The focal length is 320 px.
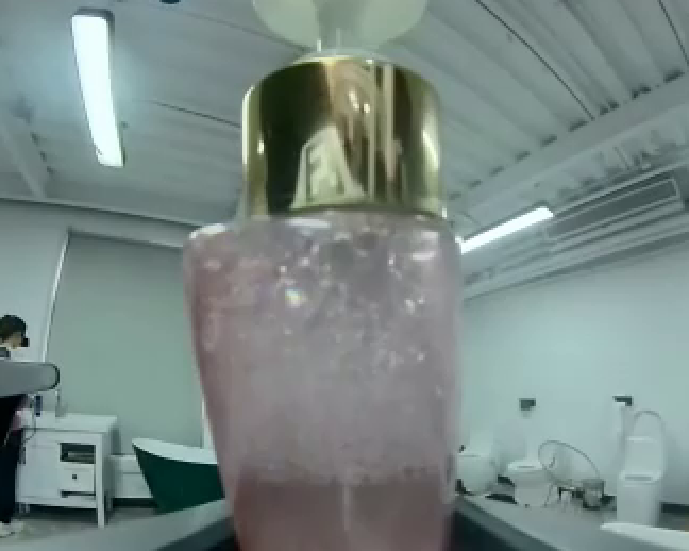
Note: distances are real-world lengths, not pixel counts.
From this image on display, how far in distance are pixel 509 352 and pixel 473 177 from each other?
92.91 inches

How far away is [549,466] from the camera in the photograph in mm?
2685

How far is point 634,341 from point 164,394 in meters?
4.738

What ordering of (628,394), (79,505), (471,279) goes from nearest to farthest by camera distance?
(79,505) < (628,394) < (471,279)

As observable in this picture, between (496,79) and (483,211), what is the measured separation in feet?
4.648

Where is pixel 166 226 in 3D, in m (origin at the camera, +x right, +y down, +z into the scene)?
(-1.915, -0.586, 3.304)

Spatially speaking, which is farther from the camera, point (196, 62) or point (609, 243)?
point (609, 243)

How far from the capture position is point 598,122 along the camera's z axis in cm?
179.7

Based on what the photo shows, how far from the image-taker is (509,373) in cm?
369.9

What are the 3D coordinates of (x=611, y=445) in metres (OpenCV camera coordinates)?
(2.736, 1.590, 2.339)

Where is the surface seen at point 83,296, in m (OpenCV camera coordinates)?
(-2.624, 0.100, 2.756)

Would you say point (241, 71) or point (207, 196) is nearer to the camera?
point (241, 71)

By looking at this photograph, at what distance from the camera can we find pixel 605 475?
2272 millimetres

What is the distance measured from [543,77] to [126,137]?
294.9 centimetres

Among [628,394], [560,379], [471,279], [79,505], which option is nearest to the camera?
[79,505]

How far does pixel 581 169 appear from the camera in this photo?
234.6cm

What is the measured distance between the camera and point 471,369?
4.269 metres

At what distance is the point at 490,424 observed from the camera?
3.742m

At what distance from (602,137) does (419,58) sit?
1.288 metres

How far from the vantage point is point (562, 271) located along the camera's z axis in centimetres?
335.6

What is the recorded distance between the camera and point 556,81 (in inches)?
65.99

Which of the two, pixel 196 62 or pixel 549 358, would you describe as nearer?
pixel 196 62

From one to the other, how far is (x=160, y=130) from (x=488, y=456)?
181.92 inches
